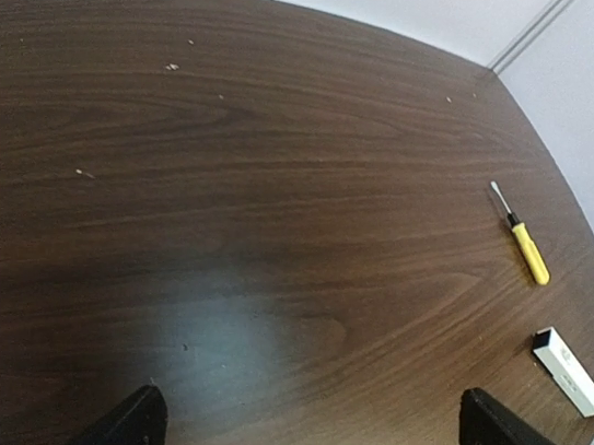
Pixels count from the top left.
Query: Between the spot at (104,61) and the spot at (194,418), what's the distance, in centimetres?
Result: 29.5
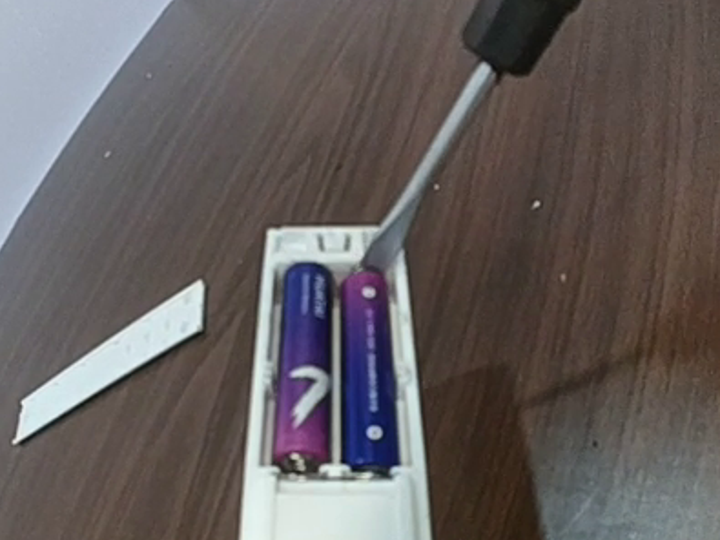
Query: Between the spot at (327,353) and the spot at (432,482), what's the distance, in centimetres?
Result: 6.3
